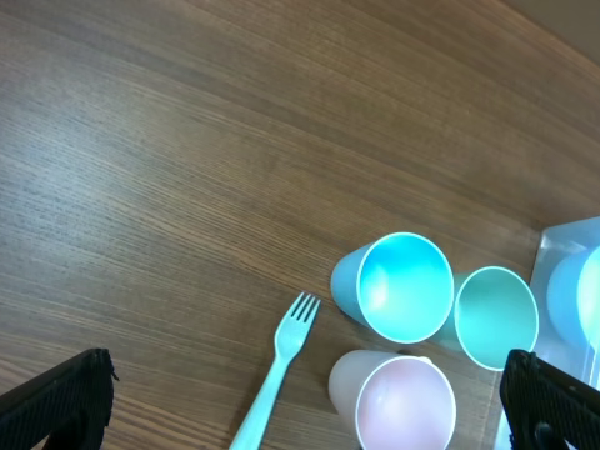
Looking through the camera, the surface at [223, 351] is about 32.2cm away.
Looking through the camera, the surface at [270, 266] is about 34.1cm away.
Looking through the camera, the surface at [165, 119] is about 33.4cm away.
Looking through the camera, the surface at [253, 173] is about 34.7cm away.
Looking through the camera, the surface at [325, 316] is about 34.8cm away.
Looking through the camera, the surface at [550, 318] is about 36.8cm away.
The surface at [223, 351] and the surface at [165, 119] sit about 19.3cm from each other.
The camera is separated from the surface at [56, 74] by 31.6cm.
